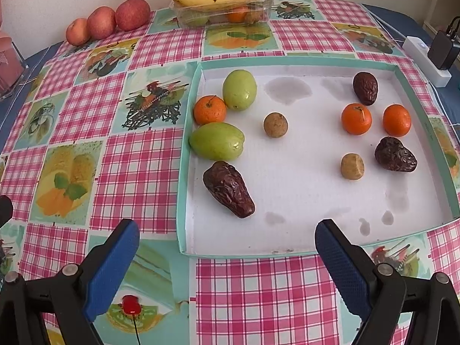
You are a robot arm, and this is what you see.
Counting objects from the left edge of the photo, would the green fruit at (217,141) be counted before the brown fruit at (363,83)?

Yes

The arm sets a ruler down so it separates the green fruit at (217,141) from the orange at (355,115). Which side of the ruler is the green fruit at (217,141) on in the image, right or left?

Left

A horizontal line sweeps down the photo from the top edge. Which of the green fruit at (217,141) or the brown fruit at (363,83) does it touch first?

The brown fruit

